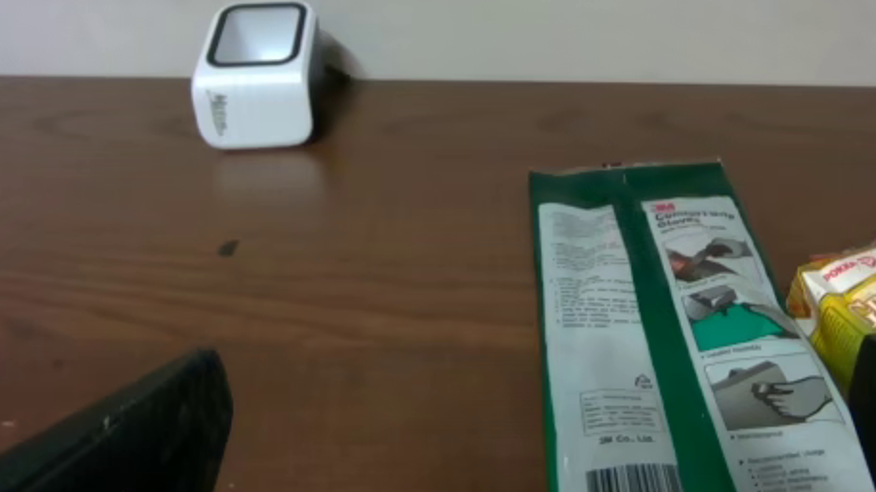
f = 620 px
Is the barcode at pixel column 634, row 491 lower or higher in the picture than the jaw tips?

In the picture, the barcode at pixel column 634, row 491 appears lower than the jaw tips.

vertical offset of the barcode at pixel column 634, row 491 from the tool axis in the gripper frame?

You'd move 14.1 centimetres down.

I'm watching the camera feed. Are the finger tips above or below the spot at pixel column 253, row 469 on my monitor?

In the picture, the finger tips are above the spot at pixel column 253, row 469.

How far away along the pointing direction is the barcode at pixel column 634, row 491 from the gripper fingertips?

Roughly 9.5 centimetres ahead of the tips.

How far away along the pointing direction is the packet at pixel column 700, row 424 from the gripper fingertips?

Roughly 12.5 centimetres ahead of the tips.

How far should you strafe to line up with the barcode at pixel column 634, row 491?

Estimate: 4.1 centimetres to the right.

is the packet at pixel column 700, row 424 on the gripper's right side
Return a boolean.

True

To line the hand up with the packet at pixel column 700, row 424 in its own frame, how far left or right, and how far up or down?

It's 7.3 centimetres to the right and 13.7 centimetres down.

